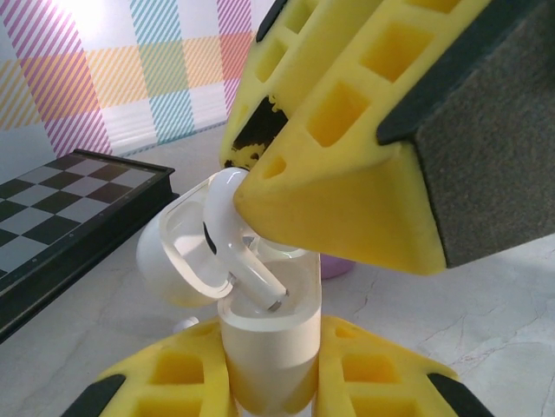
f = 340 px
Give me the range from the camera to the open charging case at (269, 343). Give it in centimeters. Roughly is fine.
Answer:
6 centimeters.
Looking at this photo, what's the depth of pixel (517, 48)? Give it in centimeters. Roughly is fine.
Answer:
4 centimeters.
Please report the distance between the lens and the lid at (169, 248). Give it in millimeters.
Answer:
60 millimeters.
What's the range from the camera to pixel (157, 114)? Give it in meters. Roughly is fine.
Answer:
0.64 meters.
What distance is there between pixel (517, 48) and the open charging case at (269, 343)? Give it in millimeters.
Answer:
55 millimeters.
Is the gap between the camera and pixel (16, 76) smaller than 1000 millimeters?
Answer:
Yes.
